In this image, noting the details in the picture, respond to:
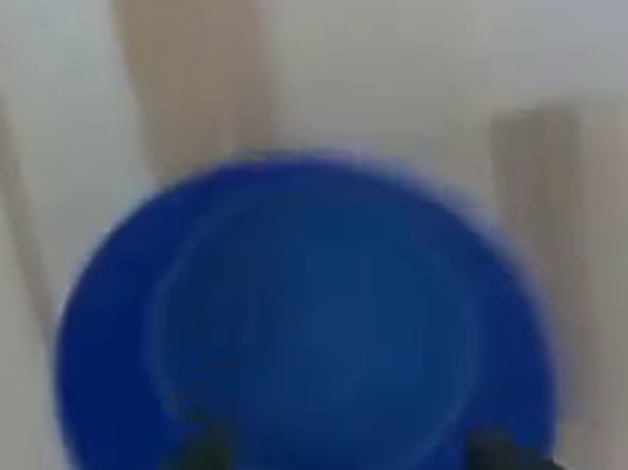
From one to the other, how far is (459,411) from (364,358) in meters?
0.03

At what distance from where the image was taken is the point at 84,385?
0.835ft

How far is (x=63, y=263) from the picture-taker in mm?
270

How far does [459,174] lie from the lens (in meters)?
0.26

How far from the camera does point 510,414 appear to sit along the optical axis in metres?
0.26

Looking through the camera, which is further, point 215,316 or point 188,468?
point 215,316

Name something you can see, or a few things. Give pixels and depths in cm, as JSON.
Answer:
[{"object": "blue bowl", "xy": [305, 385], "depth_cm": 25.9}]

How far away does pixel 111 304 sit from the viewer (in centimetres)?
25.2

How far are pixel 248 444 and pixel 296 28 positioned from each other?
0.11 metres

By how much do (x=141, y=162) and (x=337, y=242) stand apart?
58 millimetres

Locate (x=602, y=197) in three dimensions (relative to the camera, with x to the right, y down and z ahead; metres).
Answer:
(0.074, -0.009, 0.255)

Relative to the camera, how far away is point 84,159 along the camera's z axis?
263 millimetres

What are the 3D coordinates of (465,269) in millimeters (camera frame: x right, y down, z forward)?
(39, 9, 256)

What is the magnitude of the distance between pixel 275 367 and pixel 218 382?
0.052 ft

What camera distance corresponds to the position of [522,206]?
10.13 inches

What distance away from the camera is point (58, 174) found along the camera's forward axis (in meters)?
0.27

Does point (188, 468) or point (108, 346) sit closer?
point (188, 468)
